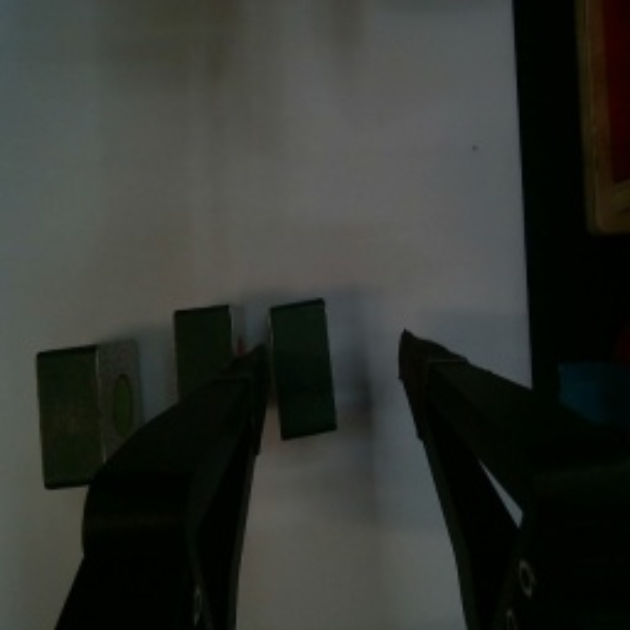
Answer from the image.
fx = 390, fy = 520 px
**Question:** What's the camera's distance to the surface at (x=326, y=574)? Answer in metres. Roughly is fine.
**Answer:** 0.18

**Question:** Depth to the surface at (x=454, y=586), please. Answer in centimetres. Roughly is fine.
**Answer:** 18

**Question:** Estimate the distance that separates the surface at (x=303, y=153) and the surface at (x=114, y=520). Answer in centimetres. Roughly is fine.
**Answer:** 14

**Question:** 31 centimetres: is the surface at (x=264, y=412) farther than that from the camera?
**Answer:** No

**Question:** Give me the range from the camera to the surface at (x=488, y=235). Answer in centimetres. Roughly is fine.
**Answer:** 19

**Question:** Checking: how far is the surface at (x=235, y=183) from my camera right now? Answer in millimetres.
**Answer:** 176

